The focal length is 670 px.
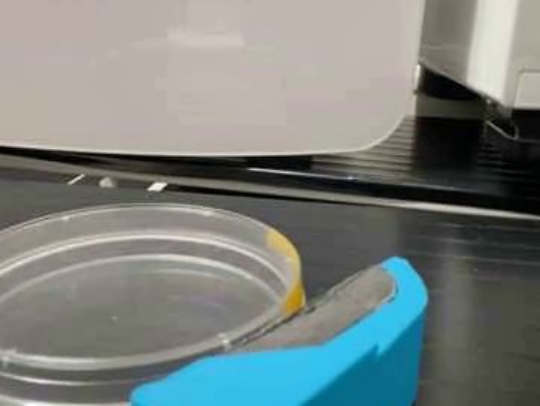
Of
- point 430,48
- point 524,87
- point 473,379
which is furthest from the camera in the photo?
point 430,48

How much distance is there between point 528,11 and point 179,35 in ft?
0.525

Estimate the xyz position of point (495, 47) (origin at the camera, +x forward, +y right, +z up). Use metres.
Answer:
(0.304, 0.104, 0.072)

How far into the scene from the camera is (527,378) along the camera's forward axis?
0.174 m

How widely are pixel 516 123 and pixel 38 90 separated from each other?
234 mm

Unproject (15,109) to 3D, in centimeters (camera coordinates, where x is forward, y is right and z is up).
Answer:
(35.0, -12.8, 4.7)

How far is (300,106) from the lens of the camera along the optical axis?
1.105ft

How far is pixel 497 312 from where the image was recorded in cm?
20.5

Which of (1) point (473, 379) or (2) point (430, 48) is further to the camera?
(2) point (430, 48)

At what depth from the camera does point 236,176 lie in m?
0.356

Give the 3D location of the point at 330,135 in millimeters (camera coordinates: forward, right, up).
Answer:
(343, 31, 35)

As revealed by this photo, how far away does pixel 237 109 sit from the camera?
0.340m

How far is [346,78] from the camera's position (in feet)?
1.077

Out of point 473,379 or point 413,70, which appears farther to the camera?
point 413,70

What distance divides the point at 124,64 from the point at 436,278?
193mm

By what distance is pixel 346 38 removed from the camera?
31.9cm

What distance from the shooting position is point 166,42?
0.329 metres

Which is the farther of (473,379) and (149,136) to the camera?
(149,136)

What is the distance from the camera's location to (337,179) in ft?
1.132

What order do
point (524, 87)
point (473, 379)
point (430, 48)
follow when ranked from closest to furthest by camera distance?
point (473, 379) < point (524, 87) < point (430, 48)

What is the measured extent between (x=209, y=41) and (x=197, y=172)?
0.070m

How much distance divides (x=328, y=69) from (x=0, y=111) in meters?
0.167
